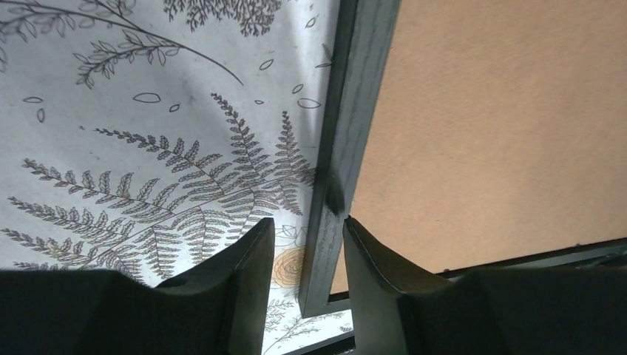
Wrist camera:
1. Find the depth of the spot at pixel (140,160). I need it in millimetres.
126 mm.
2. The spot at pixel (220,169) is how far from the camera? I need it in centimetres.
13.8 cm.
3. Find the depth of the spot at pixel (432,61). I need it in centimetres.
12.9 cm.
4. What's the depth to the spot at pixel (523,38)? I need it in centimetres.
13.3 cm.
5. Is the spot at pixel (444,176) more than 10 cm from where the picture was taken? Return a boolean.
True
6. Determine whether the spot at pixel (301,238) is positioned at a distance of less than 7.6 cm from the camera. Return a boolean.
False
